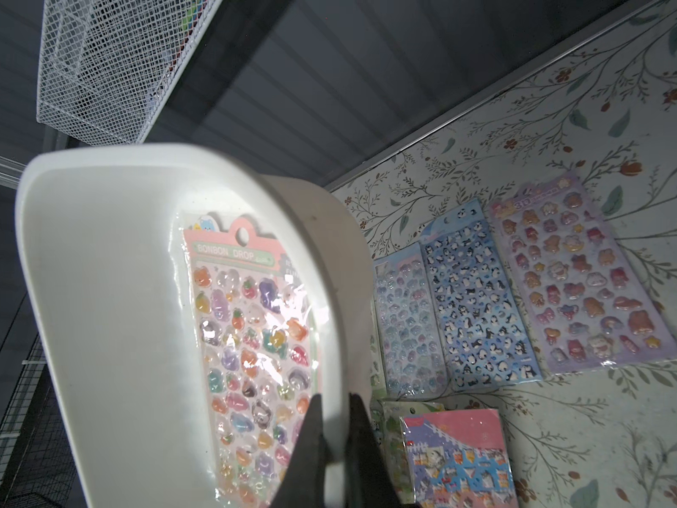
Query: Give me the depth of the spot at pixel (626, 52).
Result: 12.4 inches
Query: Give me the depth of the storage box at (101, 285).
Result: 5.6 inches
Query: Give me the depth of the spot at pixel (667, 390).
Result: 9.3 inches
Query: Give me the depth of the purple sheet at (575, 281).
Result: 11.7 inches
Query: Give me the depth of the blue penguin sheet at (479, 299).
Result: 14.2 inches
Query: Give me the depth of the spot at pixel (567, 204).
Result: 12.5 inches
